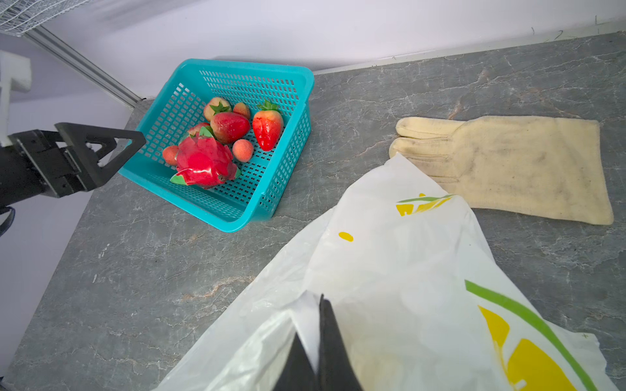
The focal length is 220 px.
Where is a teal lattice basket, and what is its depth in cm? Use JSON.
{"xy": [238, 202], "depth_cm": 42.6}
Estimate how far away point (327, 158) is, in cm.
40.1
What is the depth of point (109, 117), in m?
0.660
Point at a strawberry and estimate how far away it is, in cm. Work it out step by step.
Location: (268, 123)
Endpoints: (258, 143), (277, 105)
Apparent span = √((277 - 258)² + (143 - 105)²) = 42 px
Actual span ≈ 8.0 cm
Distance = focal length × actual span / apparent span = 220 × 8.0 / 42 = 41.9 cm
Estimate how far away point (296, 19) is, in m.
0.413
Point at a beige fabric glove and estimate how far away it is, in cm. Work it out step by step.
Location: (522, 165)
Endpoints: (499, 208), (507, 116)
Apparent span = √((507 - 499)² + (208 - 116)²) = 92 px
Actual span ≈ 12.9 cm
Distance = focal length × actual span / apparent span = 220 × 12.9 / 92 = 30.8 cm
